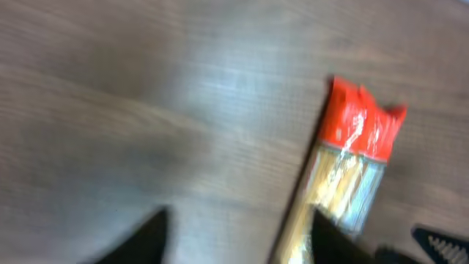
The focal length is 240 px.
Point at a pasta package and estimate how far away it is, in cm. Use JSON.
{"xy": [350, 154], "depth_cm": 23.2}
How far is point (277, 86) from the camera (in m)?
0.235
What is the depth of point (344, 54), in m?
0.246
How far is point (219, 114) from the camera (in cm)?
22.7
